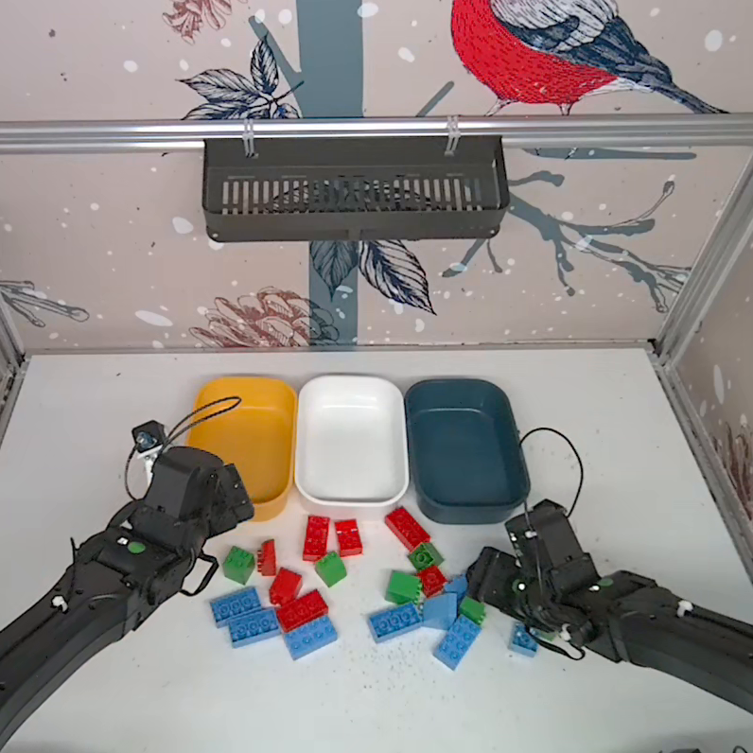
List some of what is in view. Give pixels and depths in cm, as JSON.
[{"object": "blue lego", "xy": [388, 623], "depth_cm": 89.2}, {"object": "red lego", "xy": [308, 607], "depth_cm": 90.8}, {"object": "black hanging wire basket", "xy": [275, 189], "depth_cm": 108.2}]
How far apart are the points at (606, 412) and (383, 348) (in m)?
0.398
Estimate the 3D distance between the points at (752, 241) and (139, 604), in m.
1.032
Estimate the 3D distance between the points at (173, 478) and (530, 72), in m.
0.723
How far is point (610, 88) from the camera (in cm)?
93.4
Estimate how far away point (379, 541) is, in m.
0.987
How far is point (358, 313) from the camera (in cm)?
122.9
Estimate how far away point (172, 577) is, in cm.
62.4
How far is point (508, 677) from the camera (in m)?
0.874
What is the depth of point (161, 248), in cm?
111.9
